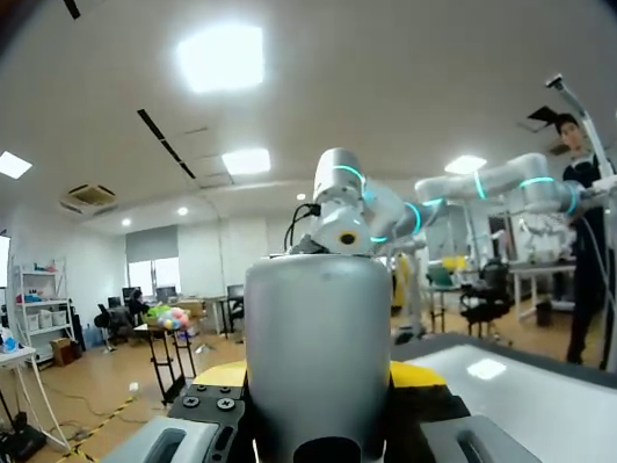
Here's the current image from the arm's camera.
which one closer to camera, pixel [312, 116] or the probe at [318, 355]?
probe at [318, 355]
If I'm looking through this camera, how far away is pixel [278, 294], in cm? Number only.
7
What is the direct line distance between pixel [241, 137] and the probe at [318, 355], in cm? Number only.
292
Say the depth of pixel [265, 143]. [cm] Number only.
286
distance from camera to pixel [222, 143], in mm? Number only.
2674
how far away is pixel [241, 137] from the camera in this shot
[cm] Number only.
264
